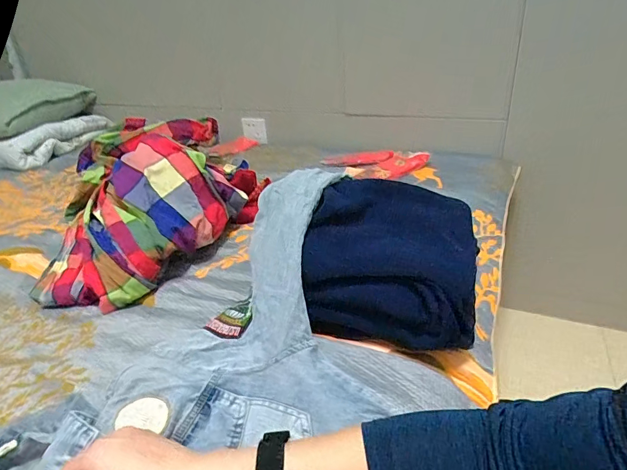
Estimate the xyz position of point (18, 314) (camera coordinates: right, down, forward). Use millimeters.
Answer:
(-461, 125, 647)

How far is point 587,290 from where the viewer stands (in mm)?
1209

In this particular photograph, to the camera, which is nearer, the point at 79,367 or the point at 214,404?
the point at 214,404

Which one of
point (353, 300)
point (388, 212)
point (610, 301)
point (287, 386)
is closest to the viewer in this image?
point (287, 386)

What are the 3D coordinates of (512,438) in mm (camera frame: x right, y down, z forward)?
(138, 141, 288)

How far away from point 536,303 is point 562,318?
91mm

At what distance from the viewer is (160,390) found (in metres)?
0.461

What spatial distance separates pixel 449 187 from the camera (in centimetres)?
96.1

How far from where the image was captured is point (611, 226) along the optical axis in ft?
3.860

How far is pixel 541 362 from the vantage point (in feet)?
4.098

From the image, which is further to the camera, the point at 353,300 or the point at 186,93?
the point at 186,93

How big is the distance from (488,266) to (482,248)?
0.120 ft

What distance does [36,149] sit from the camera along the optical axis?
1.318 meters

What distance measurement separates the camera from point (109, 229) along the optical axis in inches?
26.40

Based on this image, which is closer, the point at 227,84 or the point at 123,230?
the point at 123,230

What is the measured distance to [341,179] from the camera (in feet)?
2.129

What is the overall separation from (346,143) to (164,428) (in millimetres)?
1165

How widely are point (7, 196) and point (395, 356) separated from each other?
3.595 feet

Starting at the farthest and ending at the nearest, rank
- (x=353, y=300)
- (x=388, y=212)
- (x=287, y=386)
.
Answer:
(x=388, y=212), (x=353, y=300), (x=287, y=386)

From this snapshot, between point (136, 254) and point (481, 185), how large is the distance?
30.80 inches

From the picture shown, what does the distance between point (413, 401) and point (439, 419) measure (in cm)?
15.2

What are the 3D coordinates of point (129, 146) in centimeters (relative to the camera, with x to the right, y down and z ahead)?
(-45.7, -22.0, 103.1)

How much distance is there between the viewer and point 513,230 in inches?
45.91
